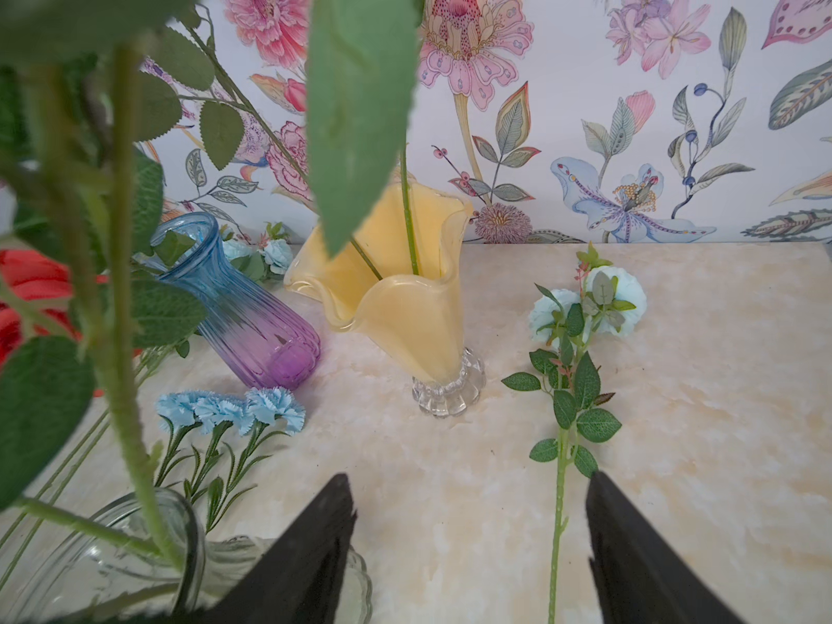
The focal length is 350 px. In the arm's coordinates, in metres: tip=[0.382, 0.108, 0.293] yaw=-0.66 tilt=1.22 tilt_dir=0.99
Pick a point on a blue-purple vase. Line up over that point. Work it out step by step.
Blue-purple vase: pixel (238, 324)
Where the gripper would land: (537, 600)
Gap right in the image ≈ -0.303 m
Gap up in the image ≈ 0.223 m
Image right, in the arm's axes = (cos(yaw), sin(yaw)) = (cos(-0.66), sin(-0.66)) = (0.790, -0.613)
Image up, in the arm's axes = (-sin(yaw), cos(yaw)) = (0.613, 0.790)
Move = gap right × image right + gap up × image up = -0.303 × (0.790, -0.613) + 0.223 × (0.613, 0.790) = (-0.103, 0.362) m
New position = tip + move = (0.382, 0.108) + (-0.103, 0.362) = (0.279, 0.470) m
Distance to move = √((-0.103)² + 0.362²) = 0.376 m
Already lined up (within 0.02 m)? 0.376 ≥ 0.02, so no
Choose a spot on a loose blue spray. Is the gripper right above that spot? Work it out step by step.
Loose blue spray: pixel (586, 308)
Where the gripper would land: (537, 600)
Gap right in the image ≈ 0.090 m
Gap up in the image ≈ 0.242 m
Image right, in the arm's axes = (cos(yaw), sin(yaw)) = (cos(-0.66), sin(-0.66)) = (0.790, -0.613)
Image up, in the arm's axes = (-sin(yaw), cos(yaw)) = (0.613, 0.790)
Move = gap right × image right + gap up × image up = 0.090 × (0.790, -0.613) + 0.242 × (0.613, 0.790) = (0.219, 0.136) m
New position = tip + move = (0.382, 0.108) + (0.219, 0.136) = (0.601, 0.244) m
Distance to move = √(0.219² + 0.136²) = 0.258 m
Lined up (within 0.02 m)? 0.258 ≥ 0.02, so no
